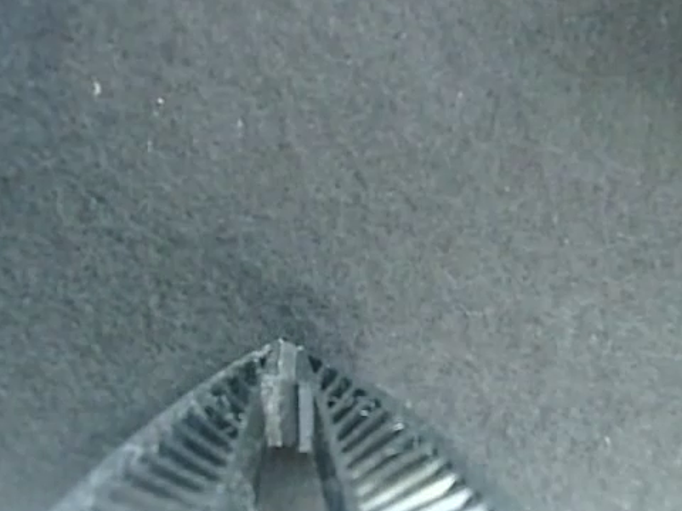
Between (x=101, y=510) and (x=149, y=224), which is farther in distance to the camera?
(x=149, y=224)

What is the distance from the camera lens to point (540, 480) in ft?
0.486

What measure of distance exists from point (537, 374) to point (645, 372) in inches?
0.99

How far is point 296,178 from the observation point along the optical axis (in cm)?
13.8

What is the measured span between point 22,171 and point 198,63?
4.2 centimetres

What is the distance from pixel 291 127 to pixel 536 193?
56mm

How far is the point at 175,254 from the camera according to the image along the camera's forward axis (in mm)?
137

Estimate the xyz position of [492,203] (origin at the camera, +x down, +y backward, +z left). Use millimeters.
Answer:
(-11, -143, -33)

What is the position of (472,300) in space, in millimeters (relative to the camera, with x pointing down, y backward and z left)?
(10, -144, -29)

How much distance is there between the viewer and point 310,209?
5.48 inches

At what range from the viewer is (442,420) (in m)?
0.146

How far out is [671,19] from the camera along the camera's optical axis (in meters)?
0.144

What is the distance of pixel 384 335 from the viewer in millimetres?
143

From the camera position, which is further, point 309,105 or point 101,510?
point 309,105

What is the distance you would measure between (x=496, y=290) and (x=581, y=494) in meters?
0.051

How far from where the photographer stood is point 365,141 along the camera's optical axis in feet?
0.457

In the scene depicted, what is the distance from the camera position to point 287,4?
0.135 m

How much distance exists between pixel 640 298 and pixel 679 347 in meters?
0.015

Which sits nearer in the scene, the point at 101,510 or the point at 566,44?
the point at 101,510

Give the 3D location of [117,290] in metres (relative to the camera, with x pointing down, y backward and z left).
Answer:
(0.007, -0.136, 0.047)

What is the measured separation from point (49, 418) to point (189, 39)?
85 millimetres
